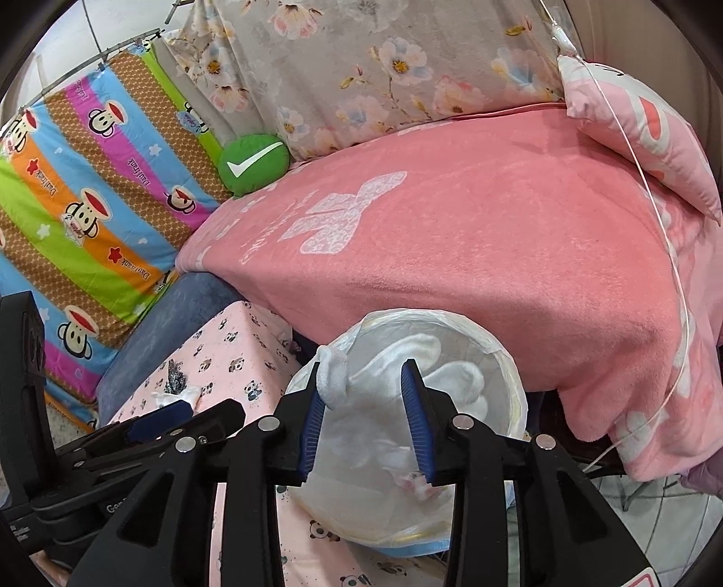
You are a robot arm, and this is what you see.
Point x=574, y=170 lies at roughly 30.7 centimetres from the camera.
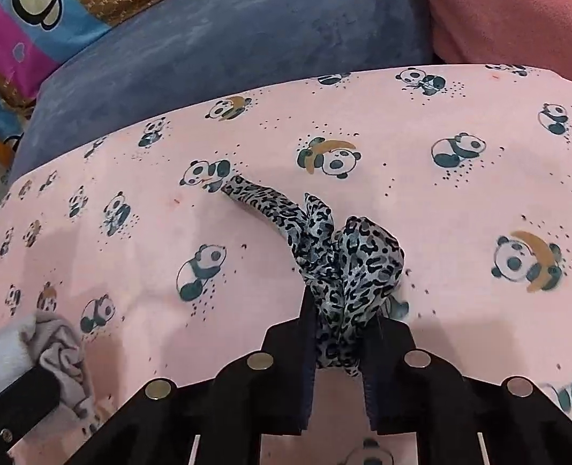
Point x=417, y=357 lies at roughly 7.6 centimetres from the camera.
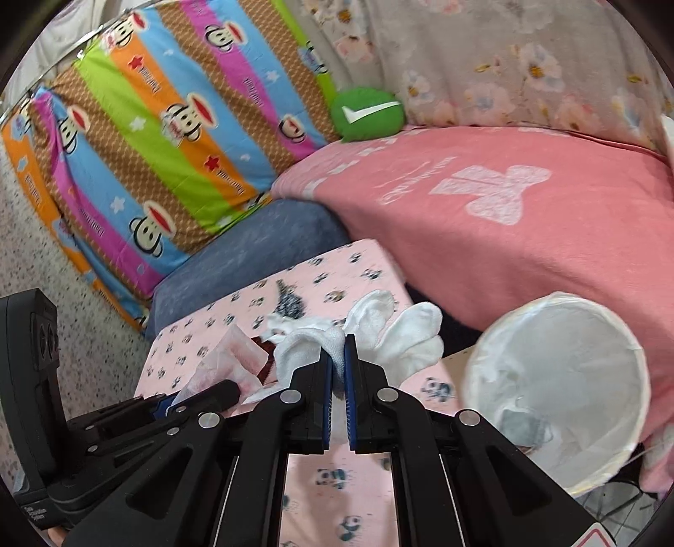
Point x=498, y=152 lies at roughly 55.1 centimetres from the camera.
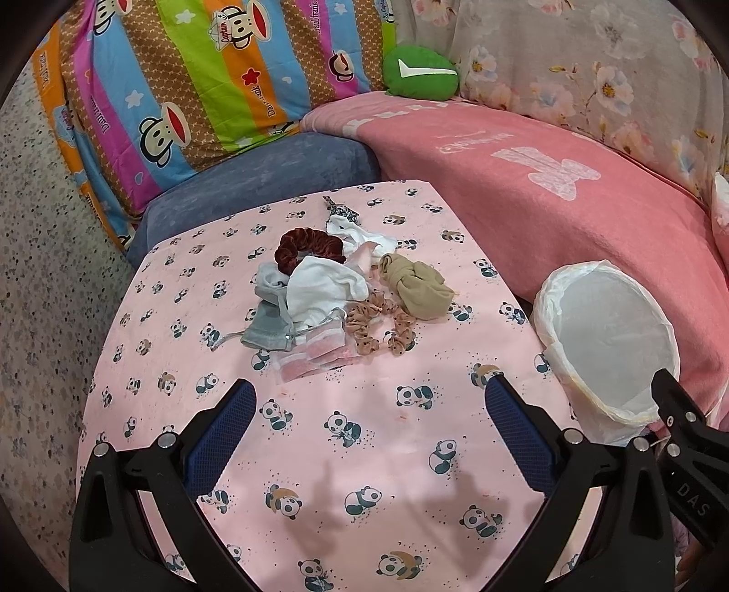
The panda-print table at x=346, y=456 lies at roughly 21.9 centimetres from the camera.
